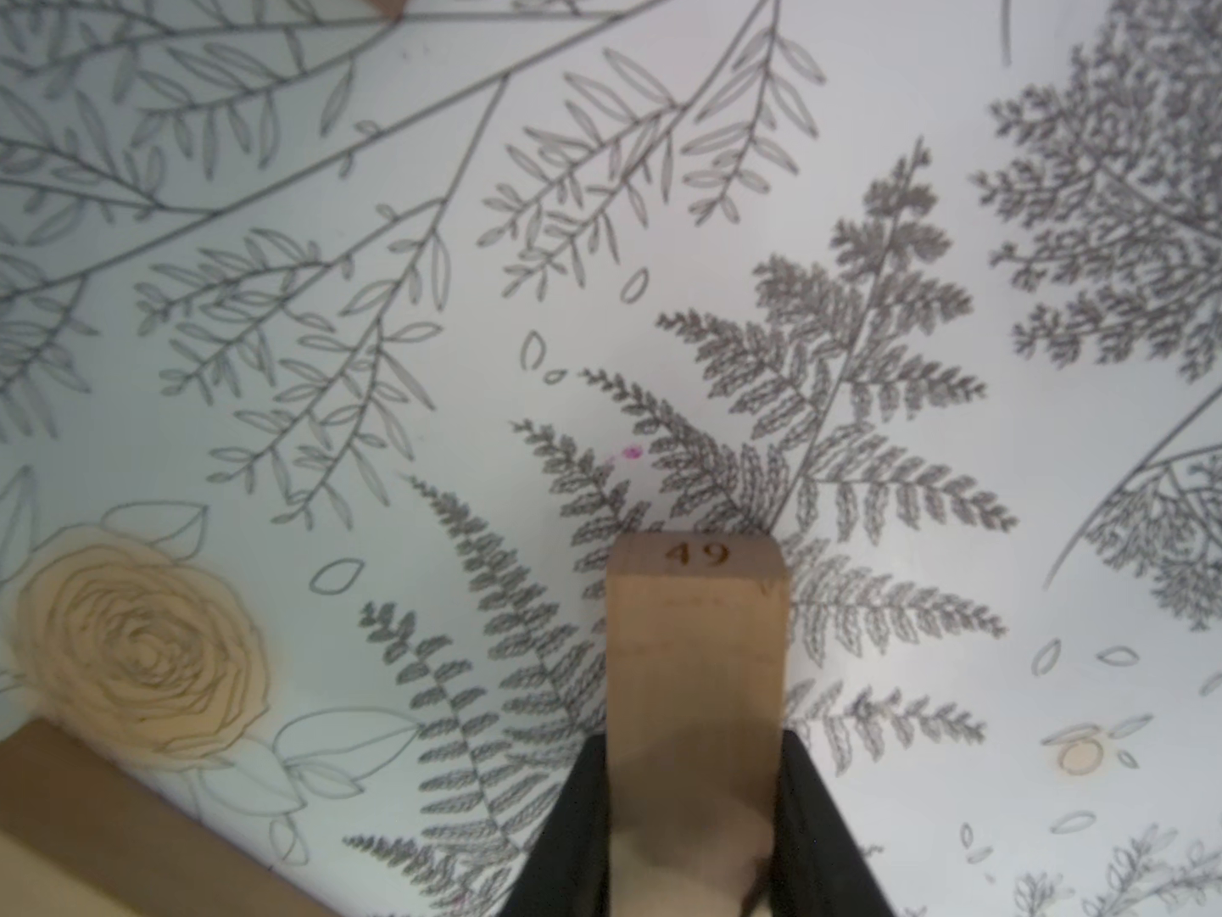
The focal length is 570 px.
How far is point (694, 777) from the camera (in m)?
0.083
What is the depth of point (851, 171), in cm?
7.5
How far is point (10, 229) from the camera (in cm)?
7.5
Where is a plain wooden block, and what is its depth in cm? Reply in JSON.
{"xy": [694, 589], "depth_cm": 7.8}
